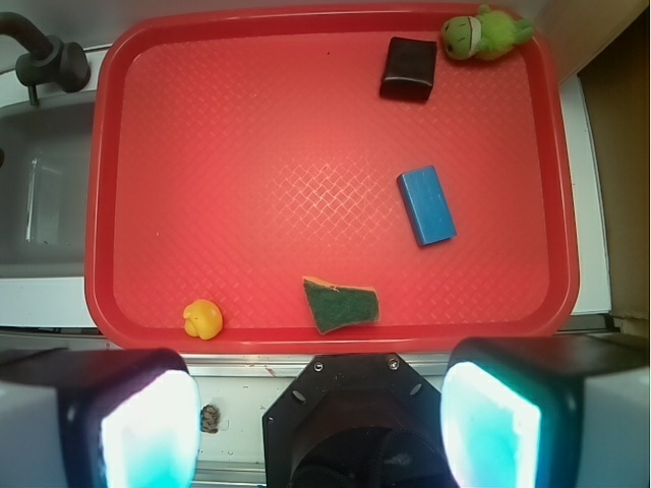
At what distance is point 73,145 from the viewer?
32.9 cm

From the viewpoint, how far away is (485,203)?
0.956 feet

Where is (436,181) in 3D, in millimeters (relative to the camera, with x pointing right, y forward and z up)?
(107, 280, 57)

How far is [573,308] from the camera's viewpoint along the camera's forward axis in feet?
0.871

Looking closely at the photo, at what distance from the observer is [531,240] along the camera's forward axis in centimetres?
28.6

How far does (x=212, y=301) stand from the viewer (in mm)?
295

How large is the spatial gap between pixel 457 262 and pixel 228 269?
20.0 centimetres

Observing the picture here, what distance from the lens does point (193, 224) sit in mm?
302

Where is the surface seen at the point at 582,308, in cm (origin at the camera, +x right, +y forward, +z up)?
(24.6, 28.4, -5.4)

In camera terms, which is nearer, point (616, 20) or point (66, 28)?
point (616, 20)

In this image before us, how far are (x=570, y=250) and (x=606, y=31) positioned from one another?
0.181 meters

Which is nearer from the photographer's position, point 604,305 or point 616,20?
point 616,20

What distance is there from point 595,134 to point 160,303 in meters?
0.435

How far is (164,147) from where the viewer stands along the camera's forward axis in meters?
0.310

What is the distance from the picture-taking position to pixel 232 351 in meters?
0.276

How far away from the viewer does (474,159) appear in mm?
296

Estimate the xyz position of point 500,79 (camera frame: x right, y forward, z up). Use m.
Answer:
(0.181, 0.302, 0.159)

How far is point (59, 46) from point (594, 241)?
54.2 centimetres

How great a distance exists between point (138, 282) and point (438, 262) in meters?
0.267

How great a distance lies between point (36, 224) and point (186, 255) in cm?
17.5
